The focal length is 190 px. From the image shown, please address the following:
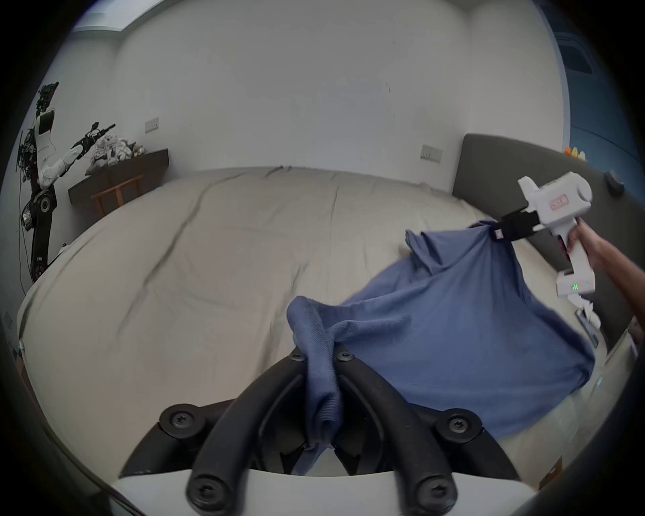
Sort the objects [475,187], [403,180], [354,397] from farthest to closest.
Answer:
[403,180] > [475,187] > [354,397]

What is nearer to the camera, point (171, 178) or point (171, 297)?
point (171, 297)

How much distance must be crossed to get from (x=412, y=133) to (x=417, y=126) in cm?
7.0

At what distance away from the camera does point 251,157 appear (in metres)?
1.132

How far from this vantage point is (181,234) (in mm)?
371

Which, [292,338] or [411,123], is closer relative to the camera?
[292,338]

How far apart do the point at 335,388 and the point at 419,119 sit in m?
1.504

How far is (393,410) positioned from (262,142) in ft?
4.556

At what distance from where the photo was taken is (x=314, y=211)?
0.523 meters

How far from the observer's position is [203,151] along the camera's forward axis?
107.2cm

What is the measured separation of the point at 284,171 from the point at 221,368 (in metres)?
1.079

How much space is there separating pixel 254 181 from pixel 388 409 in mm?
934

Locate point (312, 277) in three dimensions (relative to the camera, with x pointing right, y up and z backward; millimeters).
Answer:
(-16, -29, -291)

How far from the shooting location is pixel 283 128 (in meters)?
1.034

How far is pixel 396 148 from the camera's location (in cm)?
110.7

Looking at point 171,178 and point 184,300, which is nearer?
point 184,300

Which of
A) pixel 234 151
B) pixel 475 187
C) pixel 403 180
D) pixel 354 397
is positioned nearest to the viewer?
pixel 354 397

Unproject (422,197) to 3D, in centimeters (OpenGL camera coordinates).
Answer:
(51.2, 31.8, -86.8)

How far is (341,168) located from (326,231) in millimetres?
958

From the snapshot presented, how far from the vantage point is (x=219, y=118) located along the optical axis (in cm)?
94.8

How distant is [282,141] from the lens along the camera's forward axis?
3.559ft

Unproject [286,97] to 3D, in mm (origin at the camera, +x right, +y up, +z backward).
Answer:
(-231, 1025, -912)

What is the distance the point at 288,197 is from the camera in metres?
0.622
